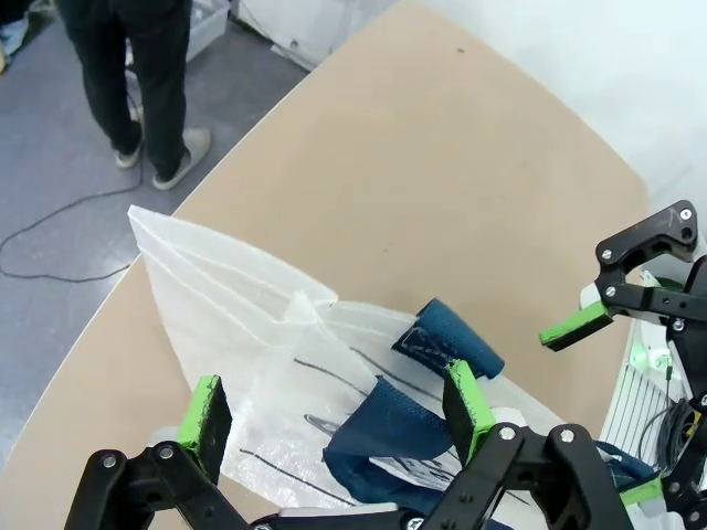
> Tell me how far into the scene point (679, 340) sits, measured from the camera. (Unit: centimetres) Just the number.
14.6
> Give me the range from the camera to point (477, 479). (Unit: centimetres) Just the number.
8.0
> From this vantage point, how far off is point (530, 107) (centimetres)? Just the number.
60.8
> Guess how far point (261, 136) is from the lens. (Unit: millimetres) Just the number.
449
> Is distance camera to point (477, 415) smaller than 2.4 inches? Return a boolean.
false
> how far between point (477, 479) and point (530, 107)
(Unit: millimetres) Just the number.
682
